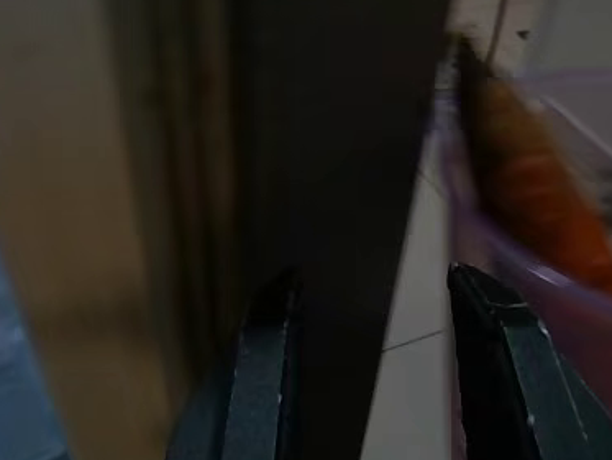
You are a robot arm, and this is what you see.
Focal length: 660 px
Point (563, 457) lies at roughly 6.8 centimetres from the camera.
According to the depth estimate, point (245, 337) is 8.4 centimetres from the camera.
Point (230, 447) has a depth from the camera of 7.1 centimetres.
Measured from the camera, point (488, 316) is 8.8 centimetres away.
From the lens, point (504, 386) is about 7.8 centimetres away.
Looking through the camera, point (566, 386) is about 7.6 centimetres away.
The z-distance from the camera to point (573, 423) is 7.1 centimetres.
